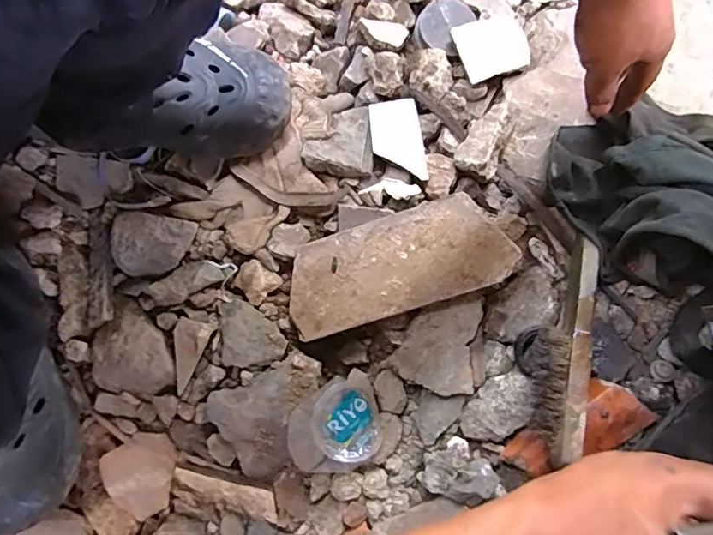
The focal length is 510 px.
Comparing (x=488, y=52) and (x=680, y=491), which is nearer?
(x=680, y=491)

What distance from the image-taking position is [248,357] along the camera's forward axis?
512 millimetres

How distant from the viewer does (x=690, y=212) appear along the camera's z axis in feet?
1.31

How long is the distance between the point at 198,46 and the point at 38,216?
0.784 feet

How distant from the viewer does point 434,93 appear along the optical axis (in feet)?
1.79

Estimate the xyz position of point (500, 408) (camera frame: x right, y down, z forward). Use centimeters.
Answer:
(14.0, 13.6, 48.2)

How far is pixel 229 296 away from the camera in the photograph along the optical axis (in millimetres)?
538

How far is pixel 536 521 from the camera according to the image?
219 millimetres

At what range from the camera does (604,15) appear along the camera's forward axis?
29.9cm

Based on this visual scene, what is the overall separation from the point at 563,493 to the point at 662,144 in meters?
0.35

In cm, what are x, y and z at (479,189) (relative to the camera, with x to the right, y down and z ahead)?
(13.3, -8.5, 54.1)

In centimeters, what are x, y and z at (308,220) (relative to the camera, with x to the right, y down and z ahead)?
(-5.0, -5.0, 54.7)

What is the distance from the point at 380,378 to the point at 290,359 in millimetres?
91

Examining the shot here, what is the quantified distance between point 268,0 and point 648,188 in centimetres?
45.5

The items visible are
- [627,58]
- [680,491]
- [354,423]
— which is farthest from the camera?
[354,423]

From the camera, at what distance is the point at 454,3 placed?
22.40 inches

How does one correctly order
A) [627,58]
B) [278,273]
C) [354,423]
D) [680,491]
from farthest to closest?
[278,273]
[354,423]
[627,58]
[680,491]

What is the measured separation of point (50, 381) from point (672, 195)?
1.940ft

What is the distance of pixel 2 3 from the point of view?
0.744 ft

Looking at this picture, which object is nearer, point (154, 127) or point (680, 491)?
point (680, 491)

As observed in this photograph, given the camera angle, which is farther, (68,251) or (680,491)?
(68,251)

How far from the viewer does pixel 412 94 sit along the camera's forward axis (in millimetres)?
552

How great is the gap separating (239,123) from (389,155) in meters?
0.15
